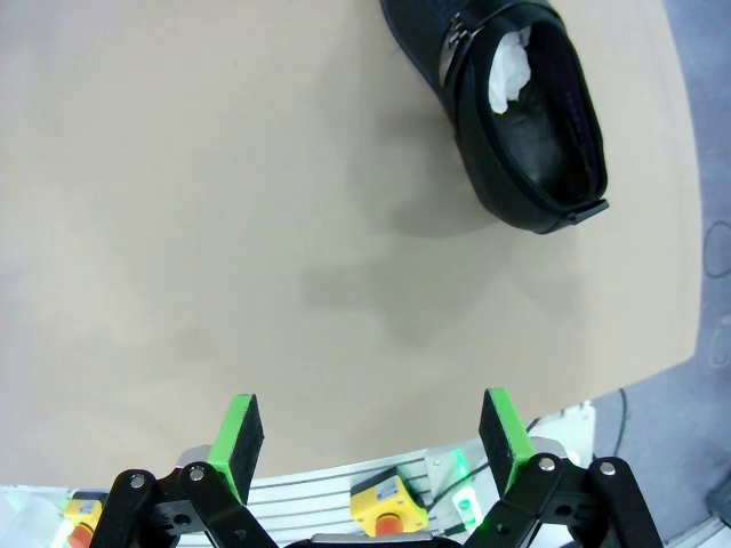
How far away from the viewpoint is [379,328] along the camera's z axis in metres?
0.309

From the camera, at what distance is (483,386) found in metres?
0.327

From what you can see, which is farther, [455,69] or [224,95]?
[224,95]

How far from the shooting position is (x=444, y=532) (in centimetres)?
49.2

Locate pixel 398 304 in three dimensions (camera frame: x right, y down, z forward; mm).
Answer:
(24, 16, 305)

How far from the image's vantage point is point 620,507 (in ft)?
0.229

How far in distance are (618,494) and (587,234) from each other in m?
0.267

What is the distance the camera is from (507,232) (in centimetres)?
29.4

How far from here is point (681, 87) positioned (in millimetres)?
264

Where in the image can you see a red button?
[390,526]

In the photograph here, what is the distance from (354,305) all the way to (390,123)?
5.20 inches

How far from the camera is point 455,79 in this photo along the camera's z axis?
0.205 m

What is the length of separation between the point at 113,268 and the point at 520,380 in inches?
13.61

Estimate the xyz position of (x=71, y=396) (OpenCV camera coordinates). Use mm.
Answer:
(-281, 110, 316)

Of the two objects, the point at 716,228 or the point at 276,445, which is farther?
the point at 716,228

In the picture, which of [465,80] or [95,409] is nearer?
[465,80]

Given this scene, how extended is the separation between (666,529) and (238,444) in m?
2.863

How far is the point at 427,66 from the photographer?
0.784 ft
